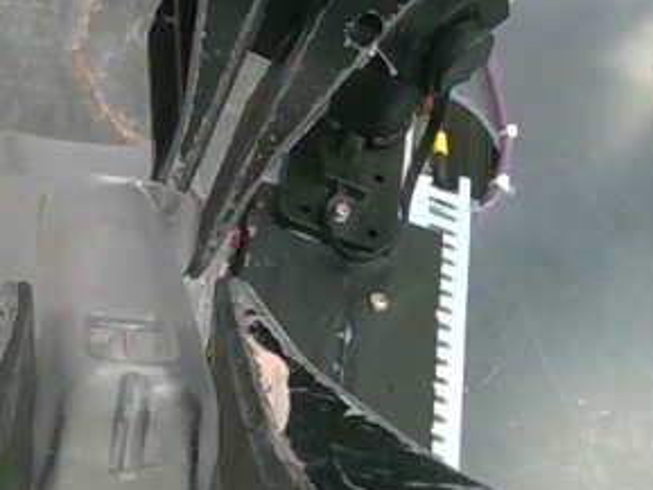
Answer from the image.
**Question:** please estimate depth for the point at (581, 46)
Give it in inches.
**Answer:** About 29.2 inches.

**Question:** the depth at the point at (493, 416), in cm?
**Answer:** It's roughly 53.7 centimetres from the lens.

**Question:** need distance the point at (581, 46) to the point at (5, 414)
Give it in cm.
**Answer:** Roughly 70.1 centimetres.

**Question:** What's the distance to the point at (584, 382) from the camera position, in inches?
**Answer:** It's 22.6 inches away.

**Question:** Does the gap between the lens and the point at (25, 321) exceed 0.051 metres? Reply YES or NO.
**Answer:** YES

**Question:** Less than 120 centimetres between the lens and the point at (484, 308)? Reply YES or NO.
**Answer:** YES

